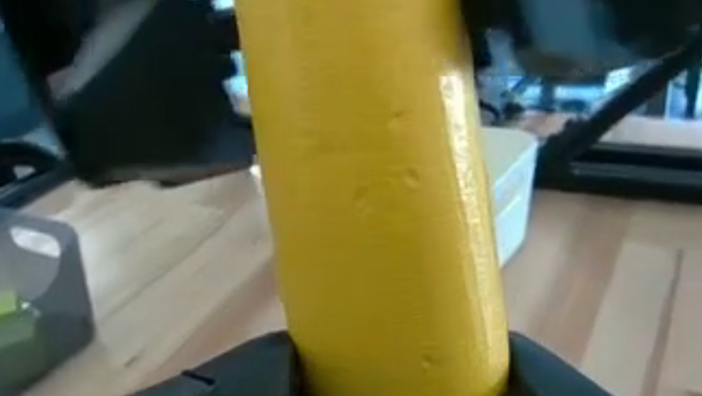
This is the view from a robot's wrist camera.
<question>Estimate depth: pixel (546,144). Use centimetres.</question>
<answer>61.7</answer>
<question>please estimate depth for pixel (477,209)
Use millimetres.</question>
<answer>99</answer>
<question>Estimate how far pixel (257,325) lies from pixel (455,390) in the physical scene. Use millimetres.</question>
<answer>421</answer>
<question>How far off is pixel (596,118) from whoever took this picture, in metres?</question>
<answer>0.587</answer>
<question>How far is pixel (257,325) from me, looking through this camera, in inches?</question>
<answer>19.7</answer>
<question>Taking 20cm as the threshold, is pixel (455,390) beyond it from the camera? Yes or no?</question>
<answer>No</answer>
